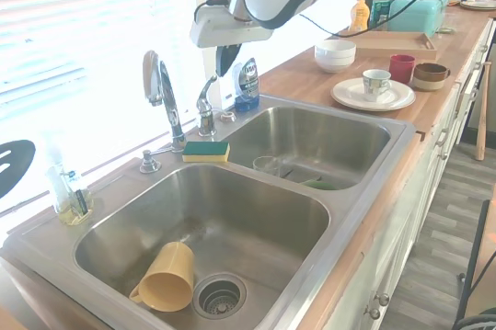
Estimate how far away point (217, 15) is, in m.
0.697
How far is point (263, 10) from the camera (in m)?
0.576
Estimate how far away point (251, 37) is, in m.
0.798
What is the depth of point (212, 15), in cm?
69.0
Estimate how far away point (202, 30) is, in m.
0.704
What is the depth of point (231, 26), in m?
0.742
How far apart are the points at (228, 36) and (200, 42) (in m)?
0.066
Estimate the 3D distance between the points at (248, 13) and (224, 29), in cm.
15.4
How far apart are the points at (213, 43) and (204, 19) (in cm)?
6.4
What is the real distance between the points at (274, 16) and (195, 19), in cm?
19.2
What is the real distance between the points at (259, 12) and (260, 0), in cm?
1.8
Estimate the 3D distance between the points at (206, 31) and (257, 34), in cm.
13.4
